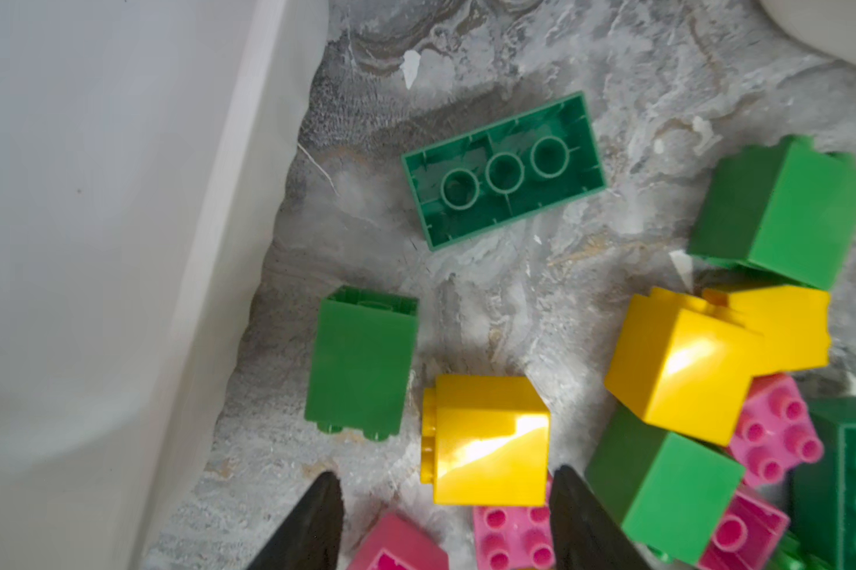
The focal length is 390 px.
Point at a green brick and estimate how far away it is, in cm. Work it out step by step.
Location: (779, 217)
Edge pixels: (760, 270), (809, 136)
Size in pixels = √((809 − 760)² + (270 − 136)²) = 143 px
Real size ≈ 4.5 cm
Depth = focal length × real size ÷ size in pixels = 390 × 4.5 ÷ 143 = 12.3 cm
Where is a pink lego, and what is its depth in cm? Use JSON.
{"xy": [776, 442], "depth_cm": 14.9}
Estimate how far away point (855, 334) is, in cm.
16.6
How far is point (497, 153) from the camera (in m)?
0.131
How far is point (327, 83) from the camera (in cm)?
14.7
